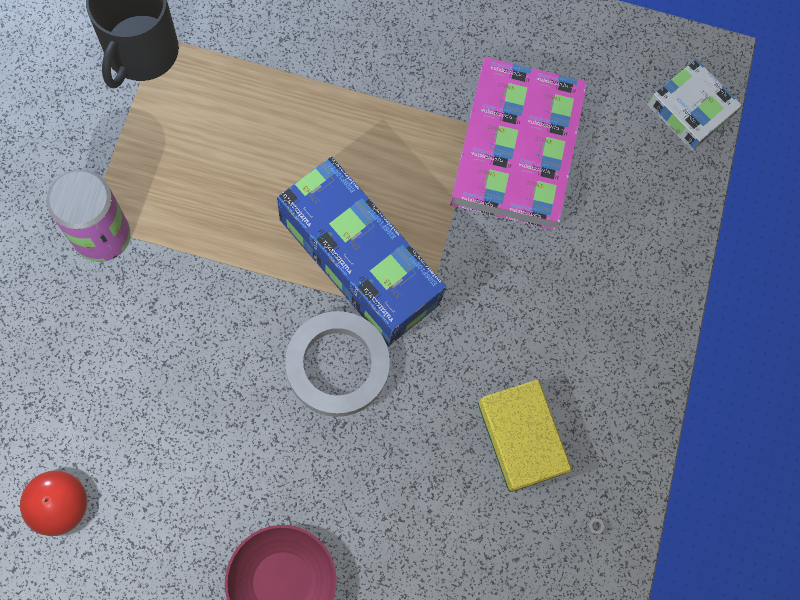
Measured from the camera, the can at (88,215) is 1.09 meters away.
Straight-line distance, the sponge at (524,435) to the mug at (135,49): 0.61 meters.
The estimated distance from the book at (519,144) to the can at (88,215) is 0.50 meters.
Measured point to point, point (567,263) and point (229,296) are 0.40 meters apart.
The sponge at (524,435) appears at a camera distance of 1.15 meters.
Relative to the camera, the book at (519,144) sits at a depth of 1.25 meters.
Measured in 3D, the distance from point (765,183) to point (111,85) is 1.37 meters.
